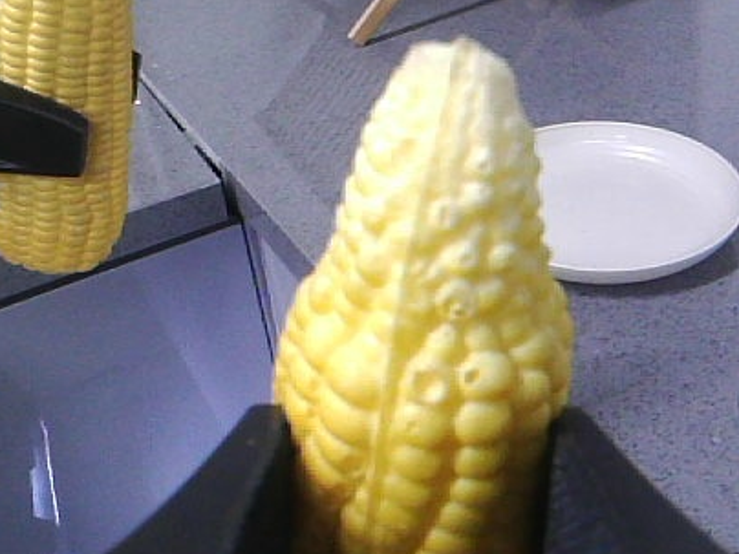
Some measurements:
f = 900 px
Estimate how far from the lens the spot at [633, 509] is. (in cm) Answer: 9.0 cm
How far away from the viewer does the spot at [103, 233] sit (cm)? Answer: 31.2 cm
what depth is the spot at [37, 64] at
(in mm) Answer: 269 mm
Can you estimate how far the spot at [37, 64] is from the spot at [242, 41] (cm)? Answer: 78.5 cm
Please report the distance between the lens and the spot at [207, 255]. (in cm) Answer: 82.9 cm
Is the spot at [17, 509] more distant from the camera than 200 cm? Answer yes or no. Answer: no
